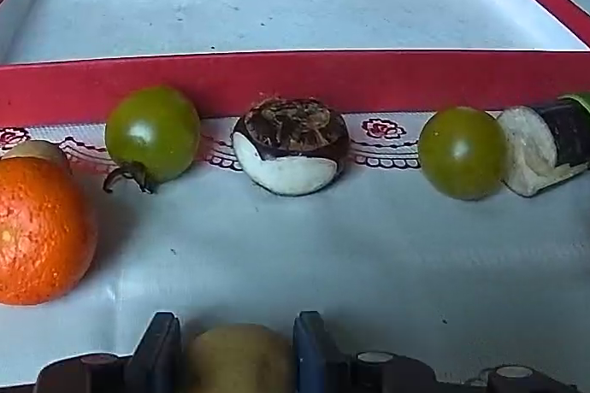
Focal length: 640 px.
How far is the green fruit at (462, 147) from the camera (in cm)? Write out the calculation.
True size: about 3.3 cm
Endpoints: (462, 107), (462, 199)
Size in pixels = 199 - 107 = 92 px
Distance = focal length * true size / size in pixels = 640 * 3.3 / 92 = 23.0 cm
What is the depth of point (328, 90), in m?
0.260
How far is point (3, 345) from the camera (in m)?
0.168
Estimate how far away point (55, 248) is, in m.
0.170
